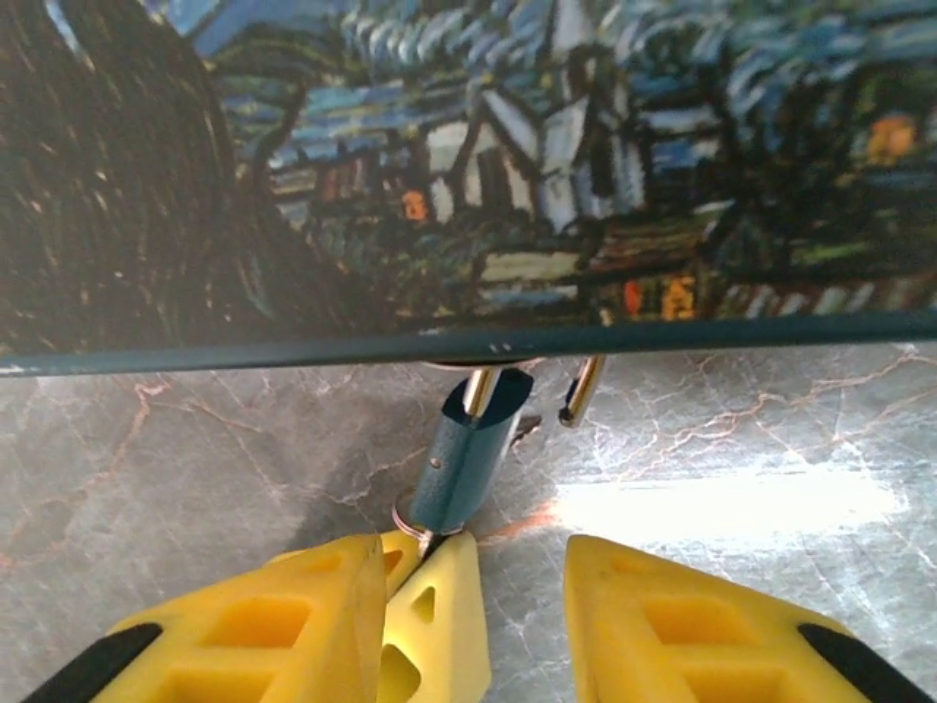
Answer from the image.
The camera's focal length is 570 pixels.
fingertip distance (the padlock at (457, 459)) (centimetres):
1.8
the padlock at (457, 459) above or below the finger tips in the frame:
above
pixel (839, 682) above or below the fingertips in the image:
below
